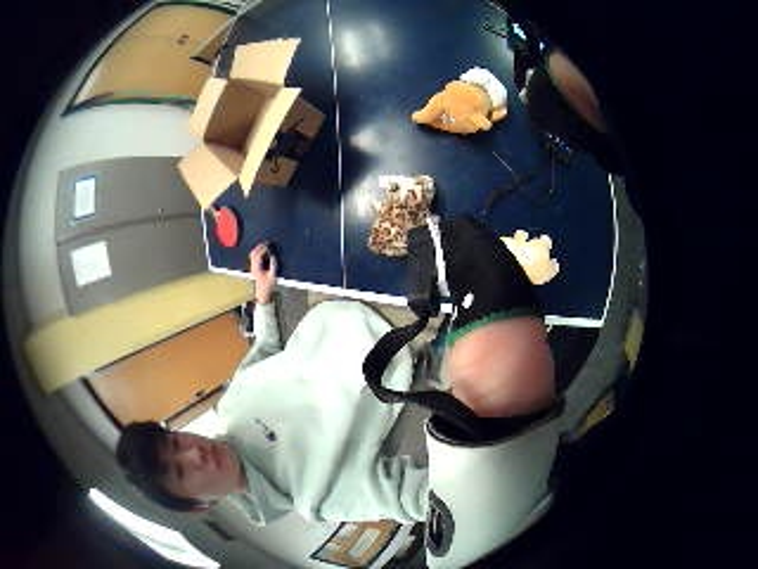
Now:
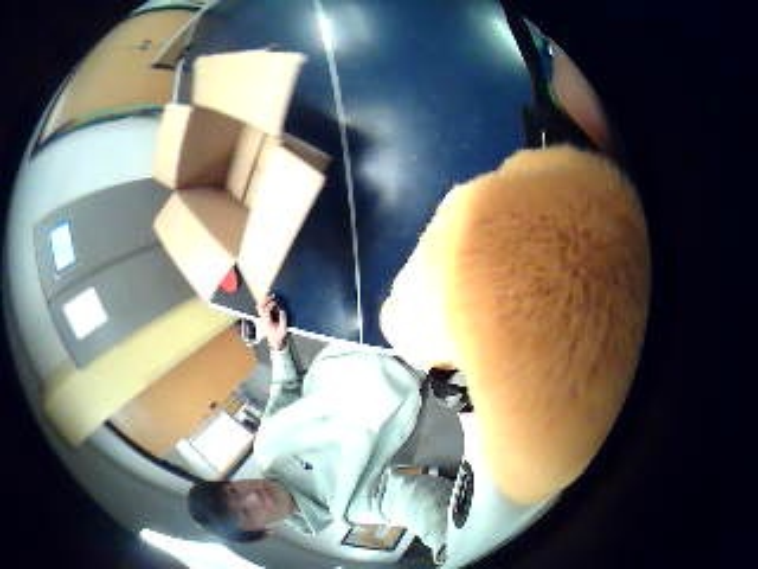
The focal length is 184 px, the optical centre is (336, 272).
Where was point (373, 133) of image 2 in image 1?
[358, 100]
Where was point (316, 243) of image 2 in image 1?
[309, 186]
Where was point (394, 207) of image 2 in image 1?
[373, 149]
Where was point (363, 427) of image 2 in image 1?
[336, 380]
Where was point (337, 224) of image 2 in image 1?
[328, 168]
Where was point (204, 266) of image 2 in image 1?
[212, 184]
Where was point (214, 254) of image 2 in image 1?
[222, 175]
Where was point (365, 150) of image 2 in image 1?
[352, 111]
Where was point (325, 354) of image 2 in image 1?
[311, 312]
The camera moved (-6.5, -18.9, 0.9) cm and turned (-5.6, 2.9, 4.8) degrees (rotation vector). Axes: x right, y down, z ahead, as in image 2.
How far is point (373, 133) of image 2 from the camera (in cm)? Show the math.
In image 1: (358, 100)
Lens distortion: too large to triangulate
Depth ≈ 28.0 cm
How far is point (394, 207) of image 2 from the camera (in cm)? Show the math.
In image 1: (373, 149)
Lens distortion: too large to triangulate
Depth ≈ 31.6 cm
